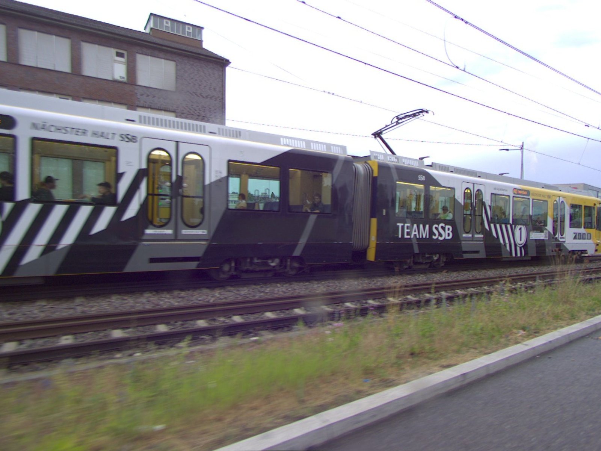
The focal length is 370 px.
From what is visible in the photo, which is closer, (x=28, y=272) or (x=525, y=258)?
(x=28, y=272)

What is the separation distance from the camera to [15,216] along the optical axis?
644 cm

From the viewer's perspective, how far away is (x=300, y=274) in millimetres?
10540

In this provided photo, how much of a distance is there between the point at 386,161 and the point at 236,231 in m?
5.52

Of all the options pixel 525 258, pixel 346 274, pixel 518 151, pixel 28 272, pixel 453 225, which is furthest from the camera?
pixel 518 151

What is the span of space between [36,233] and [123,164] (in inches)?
78.9

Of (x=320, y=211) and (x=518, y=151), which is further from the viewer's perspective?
(x=518, y=151)

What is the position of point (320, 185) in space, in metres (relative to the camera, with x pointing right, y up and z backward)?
(0.65, 1.29, -12.54)

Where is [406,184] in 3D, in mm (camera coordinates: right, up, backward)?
(4367, 1618, -15466)

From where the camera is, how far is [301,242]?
9.89 m

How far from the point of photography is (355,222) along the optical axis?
11337 mm

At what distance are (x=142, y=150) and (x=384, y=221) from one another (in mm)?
7338

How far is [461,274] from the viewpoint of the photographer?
12584 mm

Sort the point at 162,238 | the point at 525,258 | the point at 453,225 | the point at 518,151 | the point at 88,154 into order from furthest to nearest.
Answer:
the point at 518,151
the point at 525,258
the point at 453,225
the point at 88,154
the point at 162,238

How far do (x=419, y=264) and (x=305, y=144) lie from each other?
245 inches

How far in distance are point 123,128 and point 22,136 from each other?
5.69 ft

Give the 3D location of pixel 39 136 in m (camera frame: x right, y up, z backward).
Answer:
(-4.84, 1.58, -6.67)

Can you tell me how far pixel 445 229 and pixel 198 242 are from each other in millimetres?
9112

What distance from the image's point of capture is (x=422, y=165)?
13219 mm

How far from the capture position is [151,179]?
10078 millimetres

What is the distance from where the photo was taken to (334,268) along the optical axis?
11.8 meters

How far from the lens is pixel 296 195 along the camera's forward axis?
12.2 m

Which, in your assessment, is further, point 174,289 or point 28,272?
point 174,289
